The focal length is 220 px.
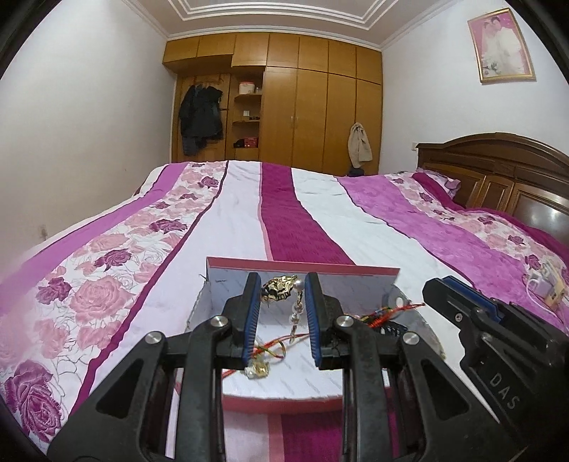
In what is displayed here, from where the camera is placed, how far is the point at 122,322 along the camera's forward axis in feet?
0.717

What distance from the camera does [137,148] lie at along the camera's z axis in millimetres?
1983

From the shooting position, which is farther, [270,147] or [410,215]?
[270,147]

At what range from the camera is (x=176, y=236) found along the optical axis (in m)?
0.492

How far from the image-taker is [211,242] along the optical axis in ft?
1.606

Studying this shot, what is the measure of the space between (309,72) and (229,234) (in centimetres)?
258.8

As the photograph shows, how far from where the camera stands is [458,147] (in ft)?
3.936

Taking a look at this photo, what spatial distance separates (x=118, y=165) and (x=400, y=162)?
302.8 cm

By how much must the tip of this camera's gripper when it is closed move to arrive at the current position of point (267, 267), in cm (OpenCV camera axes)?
(-1.6, 1.7, 14.1)

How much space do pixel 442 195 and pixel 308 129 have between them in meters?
1.763

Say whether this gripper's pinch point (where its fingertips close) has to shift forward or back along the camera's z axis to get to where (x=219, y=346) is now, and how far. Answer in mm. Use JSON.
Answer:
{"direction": "back", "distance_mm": 63}

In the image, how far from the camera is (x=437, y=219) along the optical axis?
0.876 metres

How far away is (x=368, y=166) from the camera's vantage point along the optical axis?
8.595ft

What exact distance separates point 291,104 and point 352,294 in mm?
2576

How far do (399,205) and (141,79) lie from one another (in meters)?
2.804

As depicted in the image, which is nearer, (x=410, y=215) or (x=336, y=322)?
(x=336, y=322)

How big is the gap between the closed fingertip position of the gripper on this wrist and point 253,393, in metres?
0.137

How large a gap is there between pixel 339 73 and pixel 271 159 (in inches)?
57.79

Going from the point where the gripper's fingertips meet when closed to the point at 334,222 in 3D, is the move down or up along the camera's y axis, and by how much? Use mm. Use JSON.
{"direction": "up", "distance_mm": 49}

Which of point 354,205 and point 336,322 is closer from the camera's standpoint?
point 336,322

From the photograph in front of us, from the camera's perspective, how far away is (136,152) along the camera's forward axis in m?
1.986

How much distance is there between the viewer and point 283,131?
2.439 metres

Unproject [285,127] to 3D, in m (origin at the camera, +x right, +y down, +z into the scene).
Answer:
(0.052, -1.184, 2.426)

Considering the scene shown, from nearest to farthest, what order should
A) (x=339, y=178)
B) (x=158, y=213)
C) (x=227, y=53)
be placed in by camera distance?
(x=158, y=213)
(x=339, y=178)
(x=227, y=53)

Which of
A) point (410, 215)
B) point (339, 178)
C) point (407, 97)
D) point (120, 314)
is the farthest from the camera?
point (407, 97)

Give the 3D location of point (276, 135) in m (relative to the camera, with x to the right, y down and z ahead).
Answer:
(-0.046, -1.089, 2.451)

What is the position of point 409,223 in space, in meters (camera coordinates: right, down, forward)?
(0.518, -0.012, 0.767)
